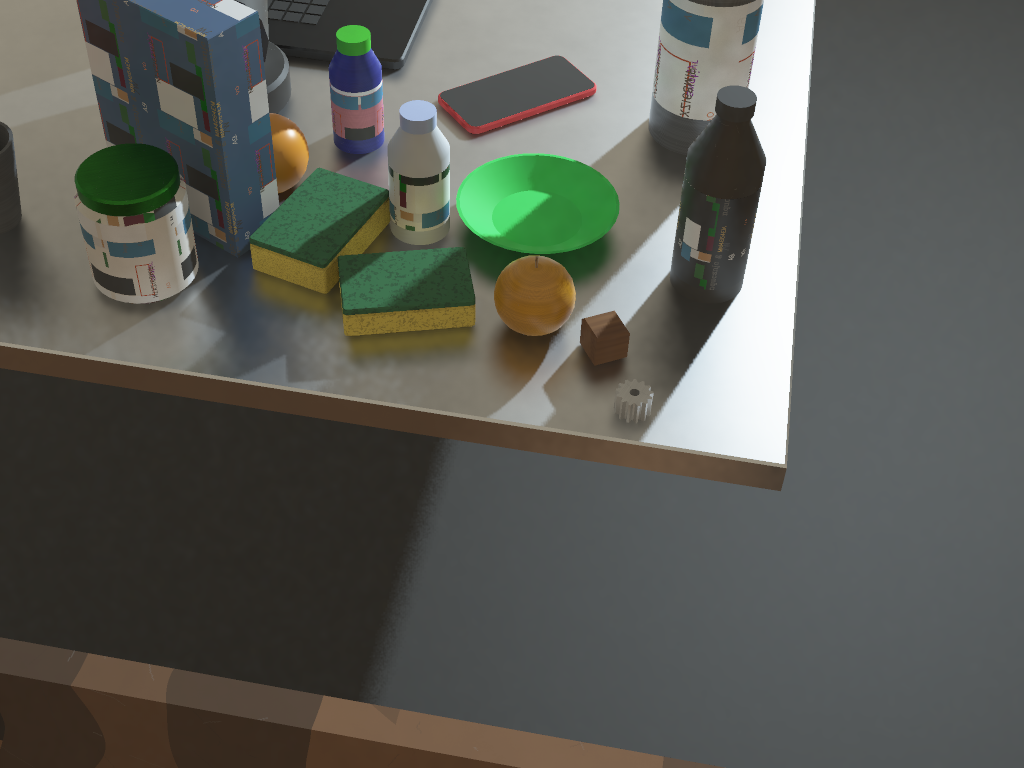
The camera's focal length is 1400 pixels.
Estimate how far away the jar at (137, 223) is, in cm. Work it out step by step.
True size ~ 12.6 cm
Opposite edges: (119, 145), (155, 301)
Size in the image = sqrt((155 - 119)**2 + (301 - 145)**2) = 160 px
Depth = focal length * true size / size in the image = 1400 * 12.6 / 160 = 110.2 cm
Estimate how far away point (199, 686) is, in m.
0.707
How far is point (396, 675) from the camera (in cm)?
191.3
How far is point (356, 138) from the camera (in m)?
1.282
